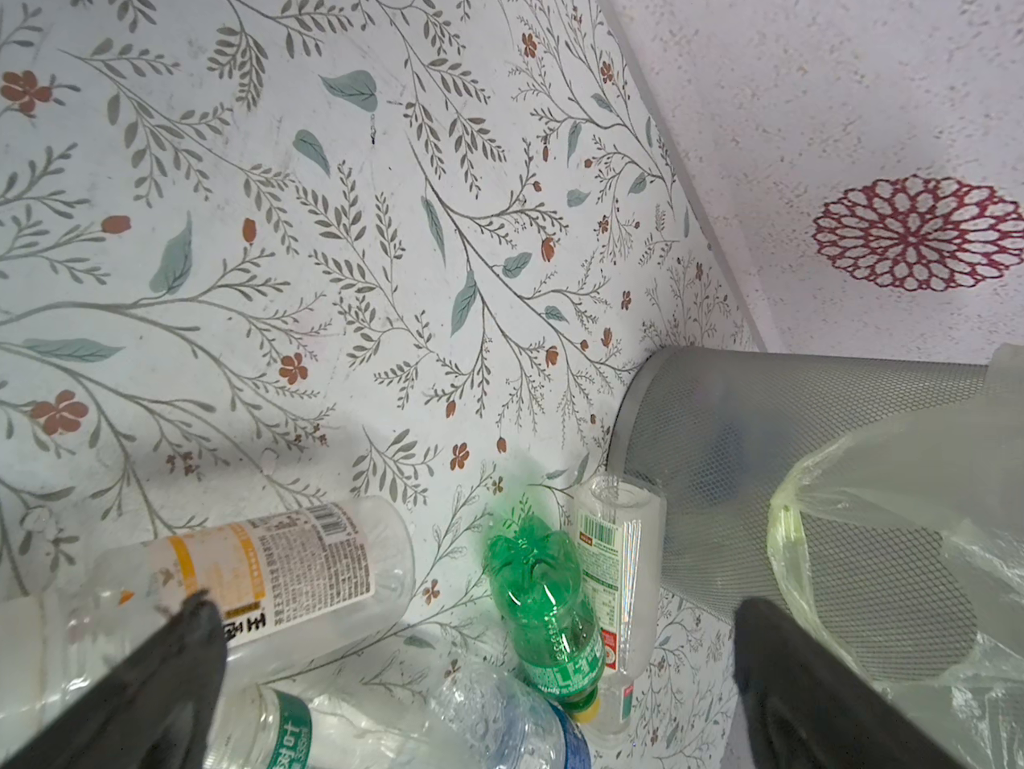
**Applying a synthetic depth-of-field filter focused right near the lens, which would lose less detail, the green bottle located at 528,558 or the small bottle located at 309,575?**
the small bottle

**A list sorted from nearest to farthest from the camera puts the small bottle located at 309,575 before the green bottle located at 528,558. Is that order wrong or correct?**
correct

